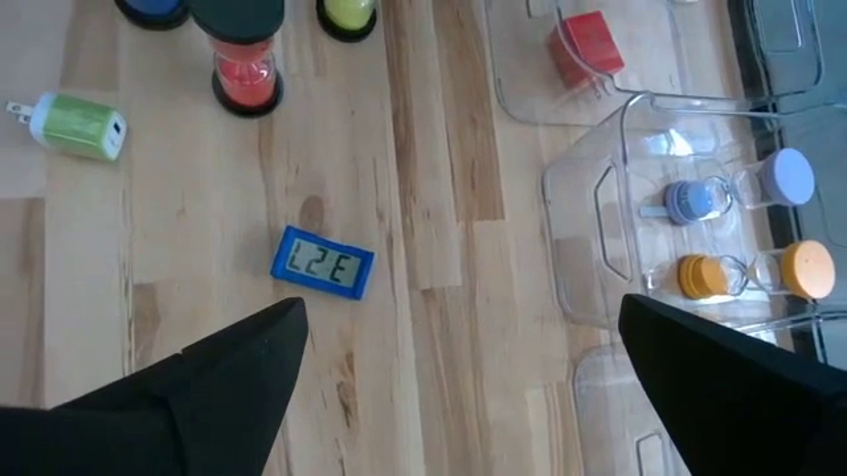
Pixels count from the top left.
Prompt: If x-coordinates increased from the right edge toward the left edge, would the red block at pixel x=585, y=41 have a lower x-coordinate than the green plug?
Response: yes

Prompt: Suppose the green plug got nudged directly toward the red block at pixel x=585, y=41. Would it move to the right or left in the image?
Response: right

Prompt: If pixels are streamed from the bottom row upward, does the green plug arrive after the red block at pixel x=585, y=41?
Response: no

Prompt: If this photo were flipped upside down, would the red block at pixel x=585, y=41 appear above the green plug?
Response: no

